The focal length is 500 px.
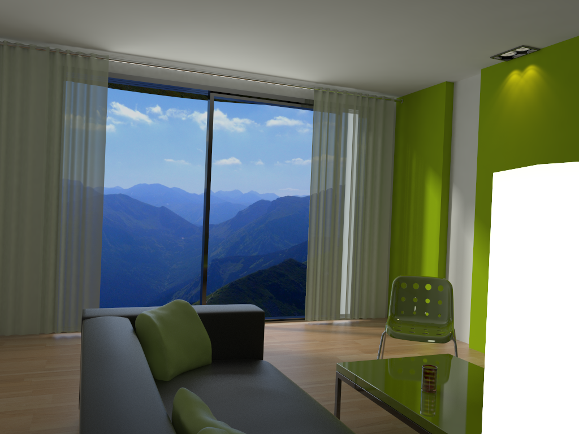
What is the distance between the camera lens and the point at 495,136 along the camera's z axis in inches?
179

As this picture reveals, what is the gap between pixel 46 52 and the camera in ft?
14.6

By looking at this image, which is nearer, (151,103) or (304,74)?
(304,74)

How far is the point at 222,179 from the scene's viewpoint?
11.5 m

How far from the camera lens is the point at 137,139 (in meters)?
10.8

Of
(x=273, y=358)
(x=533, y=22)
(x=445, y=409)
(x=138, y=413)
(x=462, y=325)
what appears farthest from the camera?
(x=462, y=325)

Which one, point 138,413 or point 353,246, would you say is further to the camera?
point 353,246

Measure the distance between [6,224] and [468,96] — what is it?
4507mm

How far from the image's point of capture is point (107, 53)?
4710 mm

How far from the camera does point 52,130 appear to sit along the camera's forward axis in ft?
14.8

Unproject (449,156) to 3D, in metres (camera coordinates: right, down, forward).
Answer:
(1.67, -0.63, 5.23)

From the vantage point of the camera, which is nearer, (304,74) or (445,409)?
(445,409)

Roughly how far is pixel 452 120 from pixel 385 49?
1362 mm

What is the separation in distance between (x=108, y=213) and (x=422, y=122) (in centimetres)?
741

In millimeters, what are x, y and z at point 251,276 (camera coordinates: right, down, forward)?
(-868, 1377, 11574)

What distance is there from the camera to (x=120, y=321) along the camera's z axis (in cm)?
255

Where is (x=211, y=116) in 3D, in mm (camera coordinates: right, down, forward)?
(-808, -1049, 5209)

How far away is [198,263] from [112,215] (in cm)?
215

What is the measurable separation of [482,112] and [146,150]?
313 inches

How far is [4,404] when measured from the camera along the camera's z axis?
2.97 m

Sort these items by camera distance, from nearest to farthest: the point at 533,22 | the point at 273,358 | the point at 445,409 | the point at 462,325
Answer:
1. the point at 445,409
2. the point at 533,22
3. the point at 273,358
4. the point at 462,325

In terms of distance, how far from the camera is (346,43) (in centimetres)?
417

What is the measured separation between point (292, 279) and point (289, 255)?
55 cm
